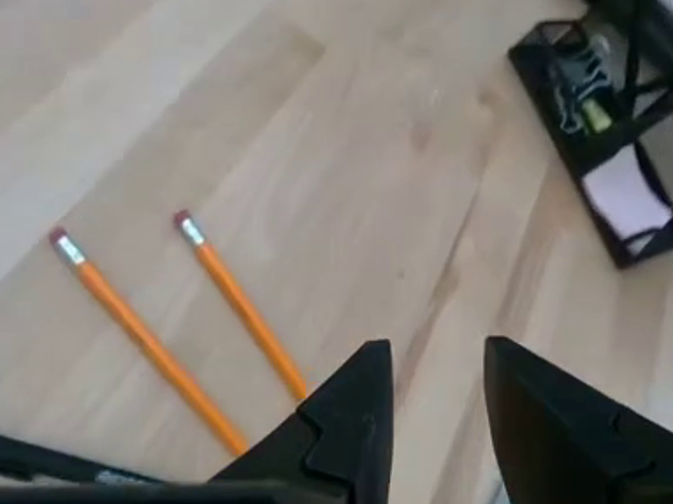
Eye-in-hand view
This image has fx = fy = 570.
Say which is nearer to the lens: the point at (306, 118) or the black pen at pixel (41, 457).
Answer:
The black pen at pixel (41, 457).
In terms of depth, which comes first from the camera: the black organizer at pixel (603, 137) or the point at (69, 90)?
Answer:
The point at (69, 90).
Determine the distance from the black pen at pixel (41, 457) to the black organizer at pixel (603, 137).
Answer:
431 mm.
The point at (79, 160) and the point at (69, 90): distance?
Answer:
41 mm.
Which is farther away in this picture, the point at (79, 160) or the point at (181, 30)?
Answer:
The point at (181, 30).
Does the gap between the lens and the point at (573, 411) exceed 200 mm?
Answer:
No.
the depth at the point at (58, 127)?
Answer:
295 mm.
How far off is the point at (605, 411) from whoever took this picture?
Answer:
70 mm.
